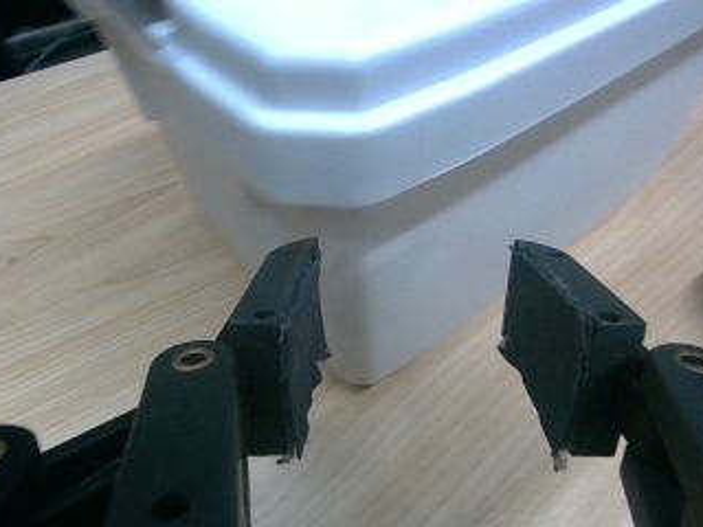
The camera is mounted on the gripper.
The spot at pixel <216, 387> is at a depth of 6.5 cm.
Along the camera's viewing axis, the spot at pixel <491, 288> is 20.6 cm out.
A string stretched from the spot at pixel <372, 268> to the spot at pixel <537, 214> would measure 9.0 cm.
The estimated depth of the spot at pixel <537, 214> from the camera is 18.5 cm.
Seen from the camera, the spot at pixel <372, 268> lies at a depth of 13.0 cm.
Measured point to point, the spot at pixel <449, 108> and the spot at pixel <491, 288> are 12.7 cm apart.
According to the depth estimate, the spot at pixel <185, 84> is 10.4 cm from the camera.
